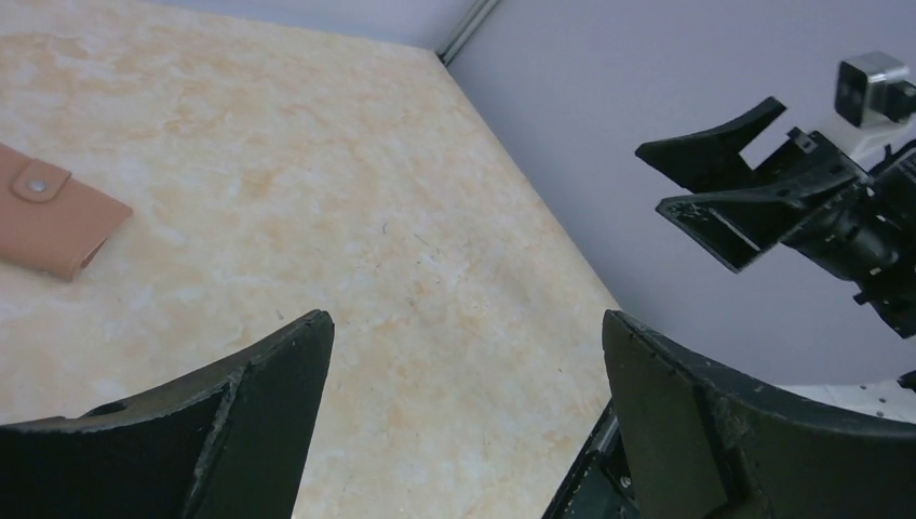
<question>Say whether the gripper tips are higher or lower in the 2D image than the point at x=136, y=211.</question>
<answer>lower</answer>
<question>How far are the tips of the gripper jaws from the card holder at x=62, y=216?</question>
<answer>0.330 metres</answer>
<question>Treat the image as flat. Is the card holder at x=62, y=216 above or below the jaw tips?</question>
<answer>above</answer>
